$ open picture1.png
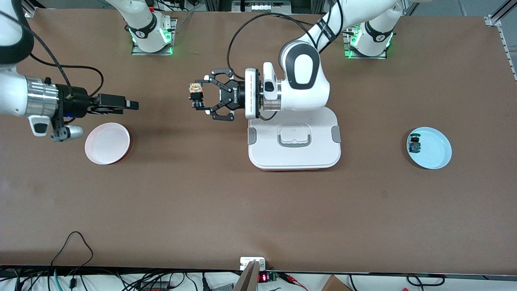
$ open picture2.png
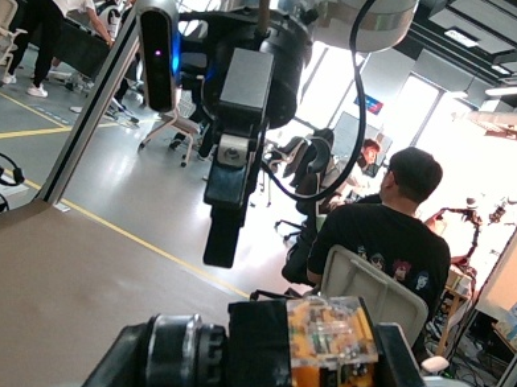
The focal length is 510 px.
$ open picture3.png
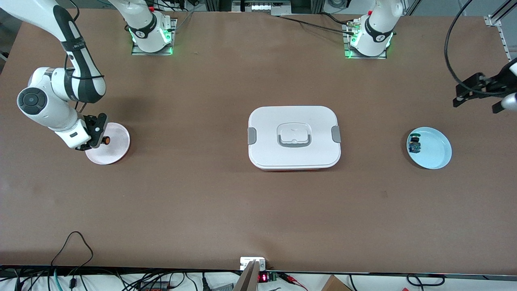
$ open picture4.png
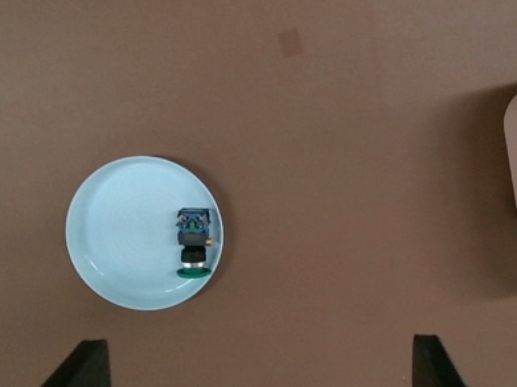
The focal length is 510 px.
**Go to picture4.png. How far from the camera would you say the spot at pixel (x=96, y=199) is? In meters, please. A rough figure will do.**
0.63m

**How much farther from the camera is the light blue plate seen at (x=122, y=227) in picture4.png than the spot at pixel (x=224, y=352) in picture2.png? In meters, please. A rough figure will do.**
0.49m

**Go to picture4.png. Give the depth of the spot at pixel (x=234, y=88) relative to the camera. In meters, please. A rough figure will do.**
0.60m

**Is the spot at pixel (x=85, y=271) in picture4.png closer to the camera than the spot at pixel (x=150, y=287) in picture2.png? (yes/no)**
Yes

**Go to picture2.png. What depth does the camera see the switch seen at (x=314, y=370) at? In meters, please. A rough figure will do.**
0.13m

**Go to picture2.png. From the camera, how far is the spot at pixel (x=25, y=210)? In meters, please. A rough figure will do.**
1.15m

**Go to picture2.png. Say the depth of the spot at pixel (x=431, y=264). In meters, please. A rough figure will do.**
1.94m

